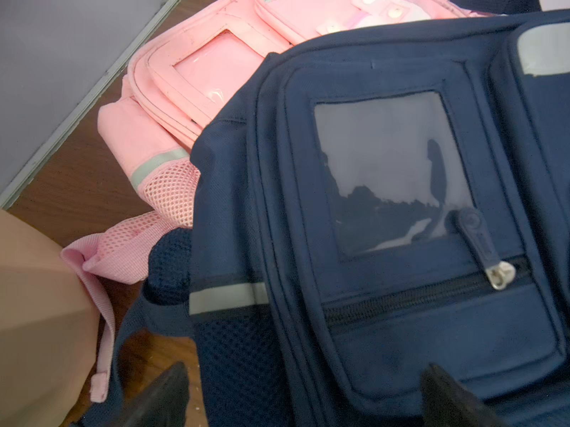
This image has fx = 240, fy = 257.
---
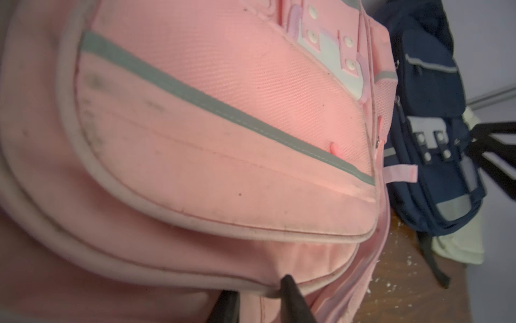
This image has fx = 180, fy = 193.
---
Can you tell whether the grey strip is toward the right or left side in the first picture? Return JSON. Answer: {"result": "right"}
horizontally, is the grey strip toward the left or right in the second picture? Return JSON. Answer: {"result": "left"}
